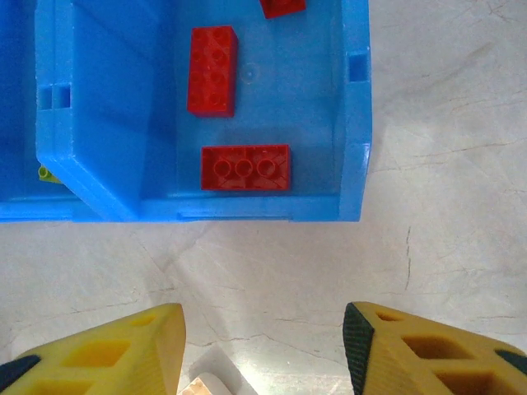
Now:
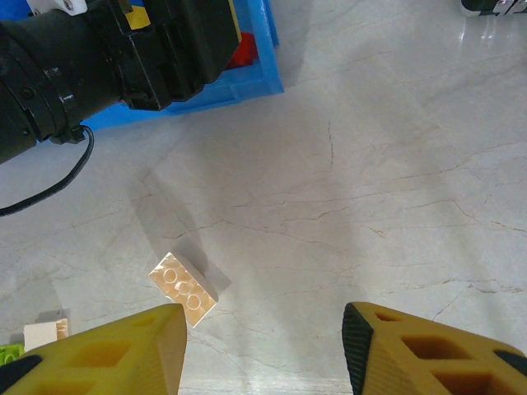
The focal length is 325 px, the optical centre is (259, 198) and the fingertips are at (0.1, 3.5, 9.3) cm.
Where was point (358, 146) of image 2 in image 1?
[444, 267]
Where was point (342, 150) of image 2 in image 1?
[422, 268]
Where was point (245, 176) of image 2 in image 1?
[294, 284]
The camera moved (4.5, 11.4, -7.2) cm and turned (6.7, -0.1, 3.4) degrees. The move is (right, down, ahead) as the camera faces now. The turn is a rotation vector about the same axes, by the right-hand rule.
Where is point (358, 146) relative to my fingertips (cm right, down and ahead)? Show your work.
Same point in image 1: (444, 267)
Lens distortion: small
Corrected for the turn = (444, 267) rotated by (-6.7, 0.1, -3.4) degrees = (455, 296)
Shift in y = 296 - 146 = 150 px
Pixels from centre = 296 - 198 = 98 px
Depth = (focal length * move down - pixels from centre * move ahead) / shift = (325 * 11.4 - 98 * (-7.2)) / 150 = (3705 - (-705.6)) / 150 = 4410.6 / 150 = 29.4 cm
Right of the camera = (x - centre x) * depth / focal length = (358 - 259) * 29.4 / 325 = 9.0 cm
Down from the camera = (y - centre y) * depth / focal length = (146 - 198) * 29.4 / 325 = -4.7 cm
Offset = (right, down, depth) - fingertips = (9.0, -4.7, 29.4) - (0.1, 3.5, 9.3) = (8.9, -8.2, 20.1) cm
If I closed now, would that point be between the fingertips? no
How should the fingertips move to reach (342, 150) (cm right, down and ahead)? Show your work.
Same point in image 1: (422, 268)
Lens distortion: small
Corrected for the turn = (422, 268) rotated by (-6.7, 0.1, -3.4) degrees = (433, 299)
Shift in y = 299 - 150 = 149 px
Pixels from centre = 299 - 198 = 101 px
Depth = (focal length * move down - pixels from centre * move ahead) / shift = (325 * 11.4 - 101 * (-7.2)) / 149 = (3705 - (-727.2)) / 149 = 4432.2 / 149 = 29.7 cm
Right of the camera = (x - centre x) * depth / focal length = (342 - 259) * 29.7 / 325 = 7.6 cm
Down from the camera = (y - centre y) * depth / focal length = (150 - 198) * 29.7 / 325 = -4.4 cm
Offset = (right, down, depth) - fingertips = (7.6, -4.4, 29.7) - (0.1, 3.5, 9.3) = (7.5, -7.9, 20.4) cm
If I closed now, would that point be between the fingertips? no
